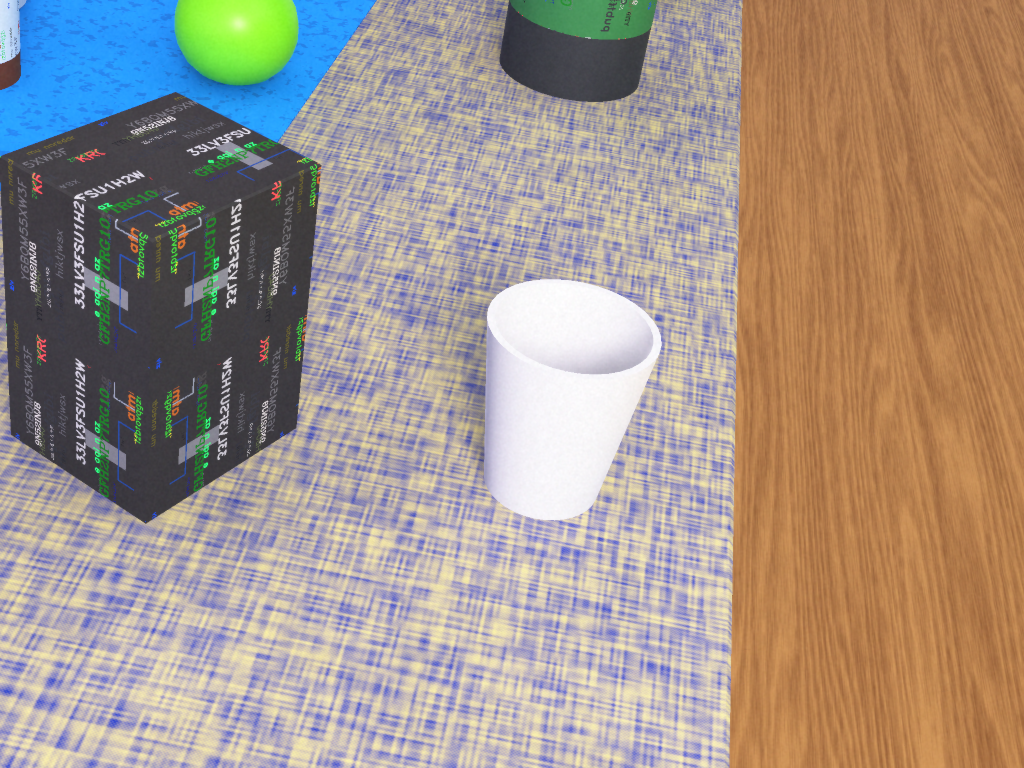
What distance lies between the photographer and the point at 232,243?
0.517 meters

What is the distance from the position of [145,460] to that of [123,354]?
41mm

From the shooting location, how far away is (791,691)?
5.634ft

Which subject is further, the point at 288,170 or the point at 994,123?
the point at 994,123

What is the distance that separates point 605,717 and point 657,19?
0.640 meters

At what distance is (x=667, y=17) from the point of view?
1040 mm

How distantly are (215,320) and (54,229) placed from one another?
2.43 inches

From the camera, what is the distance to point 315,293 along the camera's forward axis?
69.1cm

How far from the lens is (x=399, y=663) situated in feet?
1.688

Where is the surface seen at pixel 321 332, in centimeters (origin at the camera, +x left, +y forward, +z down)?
(8.4, 66.7, -2.3)

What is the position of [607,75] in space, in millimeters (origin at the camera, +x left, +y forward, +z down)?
(-57, 901, -183)

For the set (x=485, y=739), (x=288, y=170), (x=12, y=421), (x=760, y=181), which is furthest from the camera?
(x=760, y=181)

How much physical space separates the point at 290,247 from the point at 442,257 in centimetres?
19.4

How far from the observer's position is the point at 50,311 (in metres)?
0.529

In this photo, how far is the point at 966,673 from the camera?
178.7 cm

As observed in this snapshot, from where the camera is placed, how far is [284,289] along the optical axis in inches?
21.89

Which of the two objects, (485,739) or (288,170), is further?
(288,170)
